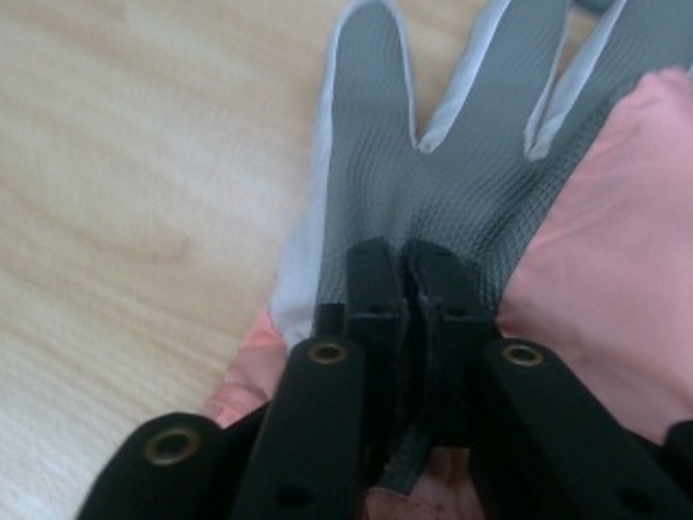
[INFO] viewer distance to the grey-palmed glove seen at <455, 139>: 13 cm
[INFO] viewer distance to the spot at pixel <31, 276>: 13 cm
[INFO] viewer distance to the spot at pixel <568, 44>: 16 cm
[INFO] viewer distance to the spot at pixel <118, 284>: 13 cm
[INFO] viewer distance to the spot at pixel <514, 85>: 14 cm
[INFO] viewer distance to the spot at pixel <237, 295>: 13 cm
